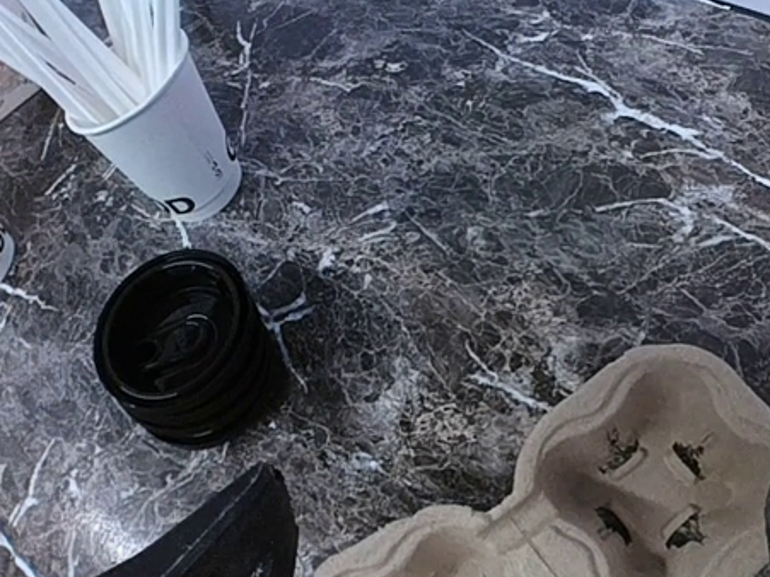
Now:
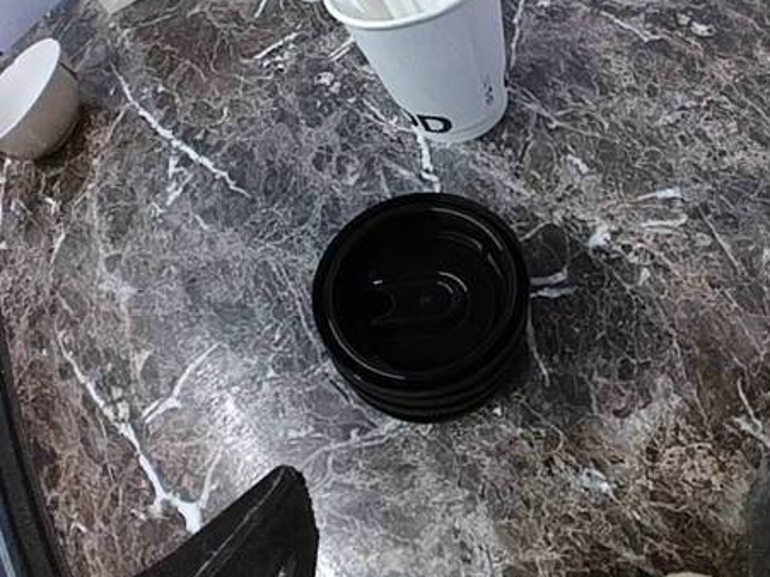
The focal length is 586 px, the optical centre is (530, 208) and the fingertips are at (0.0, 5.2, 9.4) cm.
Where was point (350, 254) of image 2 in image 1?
[118, 317]
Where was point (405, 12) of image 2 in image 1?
[126, 113]
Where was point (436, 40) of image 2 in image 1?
[153, 129]
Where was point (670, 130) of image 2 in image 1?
[373, 157]
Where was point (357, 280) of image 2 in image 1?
[129, 338]
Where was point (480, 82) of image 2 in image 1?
[203, 159]
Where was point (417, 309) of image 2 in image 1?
[177, 347]
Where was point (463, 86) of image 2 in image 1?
[190, 165]
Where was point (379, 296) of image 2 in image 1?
[147, 345]
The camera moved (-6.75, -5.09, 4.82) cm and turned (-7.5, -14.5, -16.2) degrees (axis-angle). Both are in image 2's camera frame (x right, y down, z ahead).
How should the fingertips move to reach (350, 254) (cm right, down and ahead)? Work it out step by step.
In image 1: (118, 317)
Lens distortion: noticeable, but triangulation still works here
With the camera's turn undone = (118, 317) rotated by (7.5, 14.5, 16.2) degrees = (308, 147)
Parallax in y = 147 - 254 = -107 px
Pixels from centre = 147 - 208 = -61 px
Depth = (focal length * move down - pixels from centre * move ahead) / parallax = (586 * (-5.09) - (-61) * 4.82) / (-107) = (-2982.74 - (-294.02)) / (-107) = -2688.72 / (-107) = 25.1 cm
Right of the camera ≈ -7.9 cm
Down from the camera ≈ 2.1 cm
From the fingertips = (right, down, depth) - fingertips = (-7.9, 2.1, 25.1) - (0.0, 5.2, 9.4) = (-7.9, -3.1, 15.7) cm
Between the fingers? no
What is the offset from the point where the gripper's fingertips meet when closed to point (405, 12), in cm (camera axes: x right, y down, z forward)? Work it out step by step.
In image 1: (126, 113)
Lens distortion: too large to triangulate
Depth ≈ 27.5 cm
Right of the camera ≈ -6.2 cm
Down from the camera ≈ -9.7 cm
From the fingertips = (right, down, depth) - fingertips = (-6.2, -9.7, 27.5) - (0.0, 5.2, 9.4) = (-6.2, -14.9, 18.1) cm
Between the fingers? no
